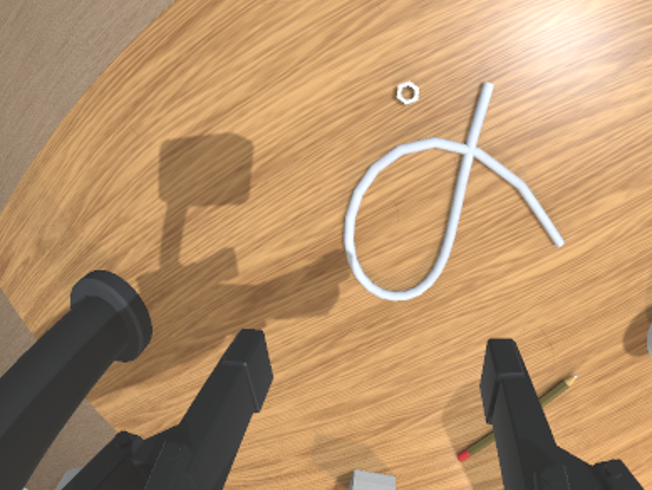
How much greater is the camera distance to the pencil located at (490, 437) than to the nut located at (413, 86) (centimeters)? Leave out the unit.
9.8

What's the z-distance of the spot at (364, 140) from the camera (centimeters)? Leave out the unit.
24.8

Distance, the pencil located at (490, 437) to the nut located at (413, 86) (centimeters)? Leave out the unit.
31.0

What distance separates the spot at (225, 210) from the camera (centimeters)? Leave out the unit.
28.6

